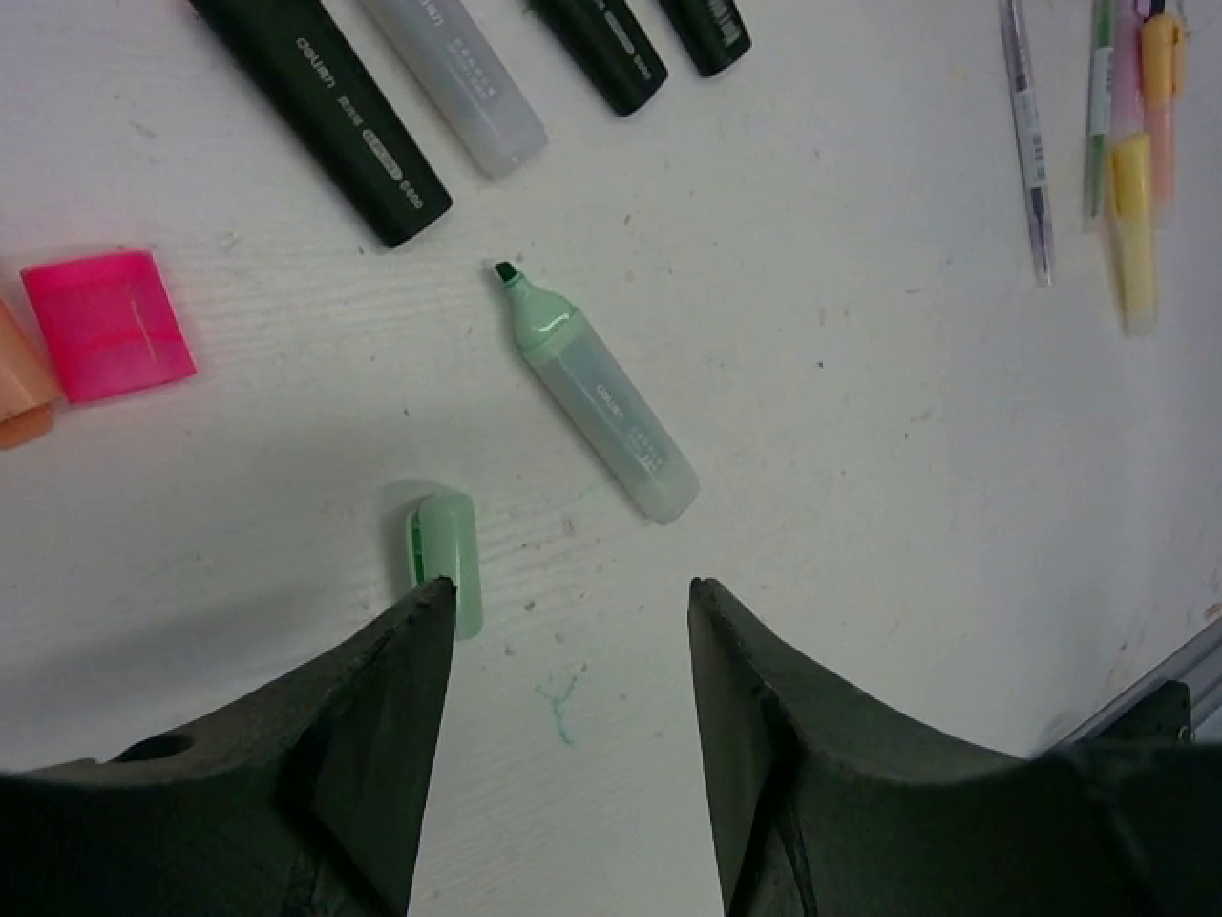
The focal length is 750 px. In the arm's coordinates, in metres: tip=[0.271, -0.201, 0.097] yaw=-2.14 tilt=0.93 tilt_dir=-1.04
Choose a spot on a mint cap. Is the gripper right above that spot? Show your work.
Mint cap: pixel (443, 558)
Going straight down, the gripper lands at: (460, 543)
Gap right in the image ≈ -0.004 m
Gap up in the image ≈ -0.005 m
Image right, in the arm's axes = (cos(yaw), sin(yaw)) = (cos(-2.14), sin(-2.14)) = (-0.539, -0.842)
Image up, in the arm's axes = (-sin(yaw), cos(yaw)) = (0.842, -0.539)
Move = gap right × image right + gap up × image up = -0.004 × (-0.539, -0.842) + (-0.005) × (0.842, -0.539) = (-0.002, 0.006) m
New position = tip + move = (0.271, -0.201) + (-0.002, 0.006) = (0.269, -0.195) m
Distance to move = √((-0.002)² + 0.006²) = 0.006 m
Lined up (within 0.02 m)? 0.006 < 0.02, so yes
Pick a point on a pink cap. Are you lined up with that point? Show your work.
Pink cap: pixel (107, 325)
Going straight down, the gripper lands at: (460, 543)
Gap right in the image ≈ -0.081 m
Gap up in the image ≈ 0.054 m
Image right, in the arm's axes = (cos(yaw), sin(yaw)) = (cos(-2.14), sin(-2.14)) = (-0.539, -0.842)
Image up, in the arm's axes = (-sin(yaw), cos(yaw)) = (0.842, -0.539)
Move = gap right × image right + gap up × image up = -0.081 × (-0.539, -0.842) + 0.054 × (0.842, -0.539) = (0.089, 0.039) m
New position = tip + move = (0.271, -0.201) + (0.089, 0.039) = (0.360, -0.162) m
Distance to move = √(0.089² + 0.039²) = 0.097 m
Lined up (within 0.02 m)? 0.097 ≥ 0.02, so no
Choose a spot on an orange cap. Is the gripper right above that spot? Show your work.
Orange cap: pixel (16, 402)
Going straight down, the gripper lands at: (460, 543)
Gap right in the image ≈ -0.096 m
Gap up in the image ≈ 0.036 m
Image right, in the arm's axes = (cos(yaw), sin(yaw)) = (cos(-2.14), sin(-2.14)) = (-0.539, -0.842)
Image up, in the arm's axes = (-sin(yaw), cos(yaw)) = (0.842, -0.539)
Move = gap right × image right + gap up × image up = -0.096 × (-0.539, -0.842) + 0.036 × (0.842, -0.539) = (0.082, 0.061) m
New position = tip + move = (0.271, -0.201) + (0.082, 0.061) = (0.353, -0.140) m
Distance to move = √(0.082² + 0.061²) = 0.102 m
Lined up (within 0.02 m)? 0.102 ≥ 0.02, so no
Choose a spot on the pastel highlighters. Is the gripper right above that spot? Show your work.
Pastel highlighters: pixel (1131, 191)
Going straight down, the gripper lands at: (460, 543)
Gap right in the image ≈ 0.400 m
Gap up in the image ≈ 0.171 m
Image right, in the arm's axes = (cos(yaw), sin(yaw)) = (cos(-2.14), sin(-2.14)) = (-0.539, -0.842)
Image up, in the arm's axes = (-sin(yaw), cos(yaw)) = (0.842, -0.539)
Move = gap right × image right + gap up × image up = 0.400 × (-0.539, -0.842) + 0.171 × (0.842, -0.539) = (-0.072, -0.429) m
New position = tip + move = (0.271, -0.201) + (-0.072, -0.429) = (0.199, -0.630) m
Distance to move = √((-0.072)² + (-0.429)²) = 0.435 m
Lined up (within 0.02 m)? 0.435 ≥ 0.02, so no
